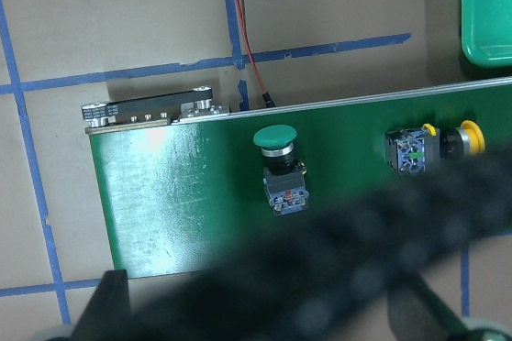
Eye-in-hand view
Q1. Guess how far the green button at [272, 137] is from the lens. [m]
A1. 0.39 meters

